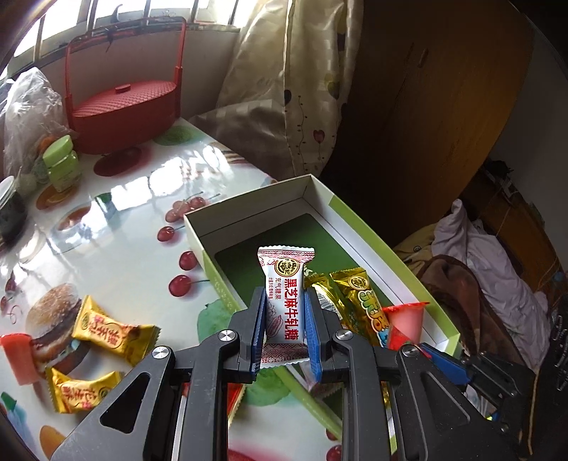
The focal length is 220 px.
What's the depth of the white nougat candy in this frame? About 4.4 inches
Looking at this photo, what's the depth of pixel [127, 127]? About 9.5 inches
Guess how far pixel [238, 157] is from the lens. About 11.7 inches
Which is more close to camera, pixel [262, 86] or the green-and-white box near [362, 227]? The green-and-white box near [362, 227]
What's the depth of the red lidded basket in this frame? About 8.4 inches
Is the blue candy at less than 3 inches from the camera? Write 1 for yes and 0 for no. Blue candy not found
